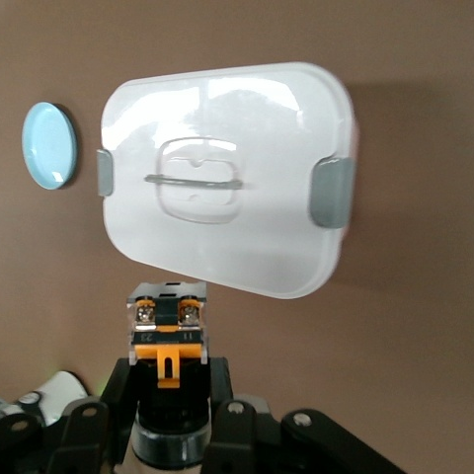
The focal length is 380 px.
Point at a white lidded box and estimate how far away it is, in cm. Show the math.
Position in the image: (223, 197)
Opposite edges: (227, 68), (227, 285)
Size in the image = 285 - 68 = 217 px
Real size ~ 24.2 cm
Distance from the camera = focal length * real size / size in the image = 380 * 24.2 / 217 = 42.4 cm
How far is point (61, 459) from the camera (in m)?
0.09
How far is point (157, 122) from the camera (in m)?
0.47
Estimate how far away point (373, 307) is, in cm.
50.2
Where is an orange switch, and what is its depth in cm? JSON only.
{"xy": [169, 336], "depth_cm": 14.0}
